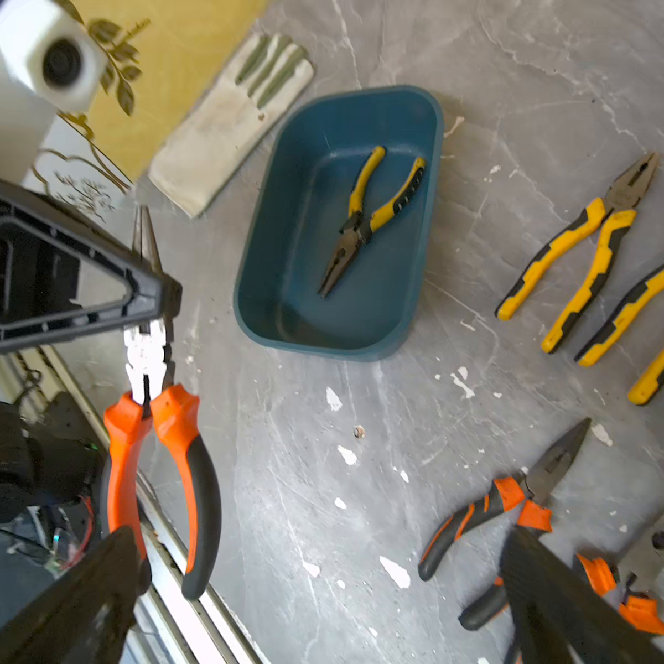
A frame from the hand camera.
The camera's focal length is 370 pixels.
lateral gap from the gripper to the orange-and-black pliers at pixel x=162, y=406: Left: 58 millimetres.
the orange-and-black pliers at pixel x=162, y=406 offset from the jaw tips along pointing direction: 53 millimetres.
